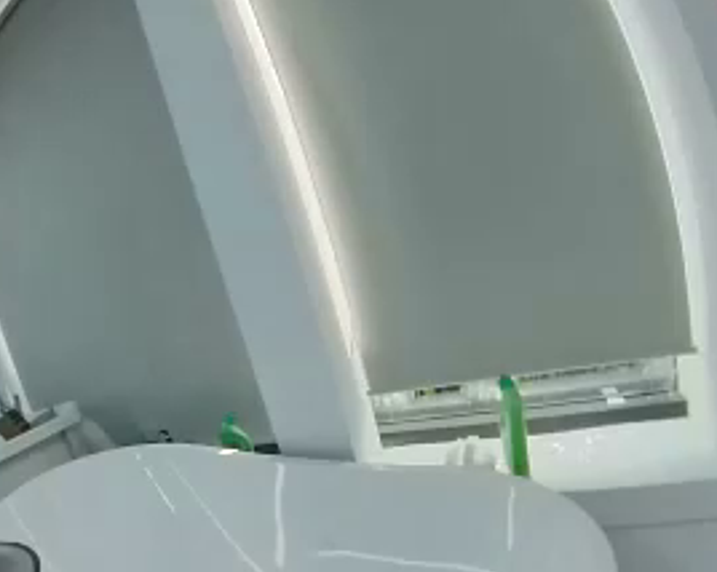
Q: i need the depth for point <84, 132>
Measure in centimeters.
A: 124.0 centimeters.
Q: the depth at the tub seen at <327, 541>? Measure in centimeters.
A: 81.4 centimeters.
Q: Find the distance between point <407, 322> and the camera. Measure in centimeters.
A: 98.0 centimeters.
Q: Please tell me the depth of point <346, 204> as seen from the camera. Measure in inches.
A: 39.3 inches.
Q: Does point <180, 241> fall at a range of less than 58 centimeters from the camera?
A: No.
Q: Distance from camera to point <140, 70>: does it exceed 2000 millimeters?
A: No.
